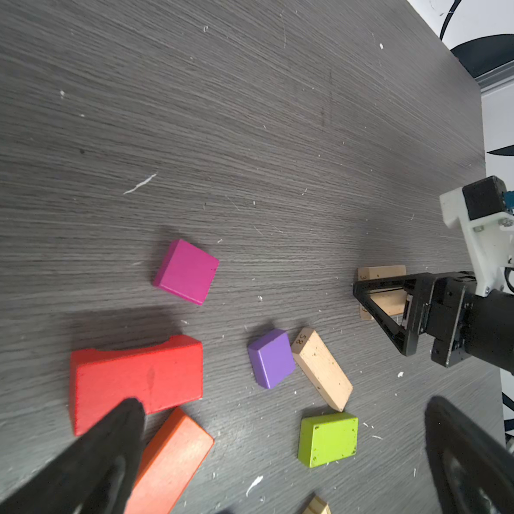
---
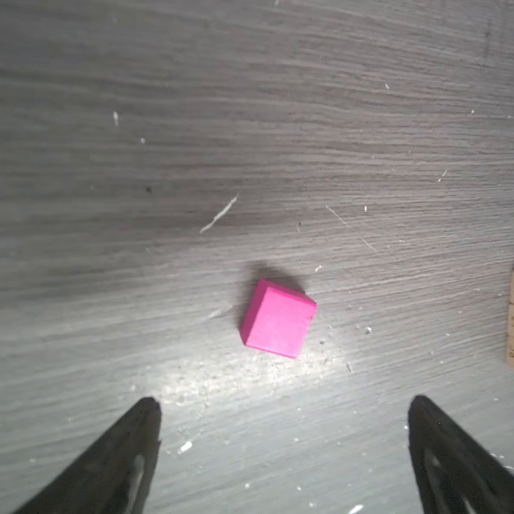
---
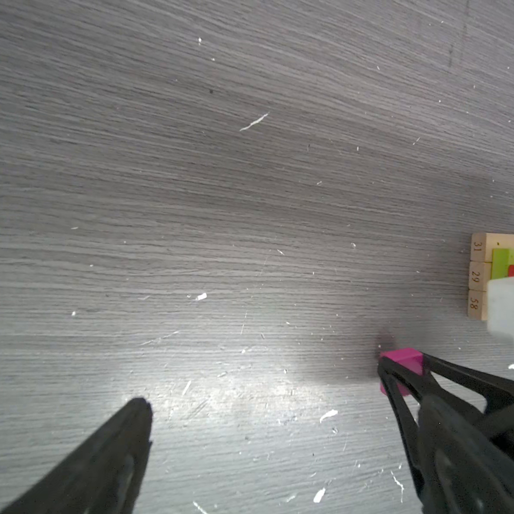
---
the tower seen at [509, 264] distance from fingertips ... 9.9 in
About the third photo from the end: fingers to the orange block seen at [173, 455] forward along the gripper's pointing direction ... 1.5 in
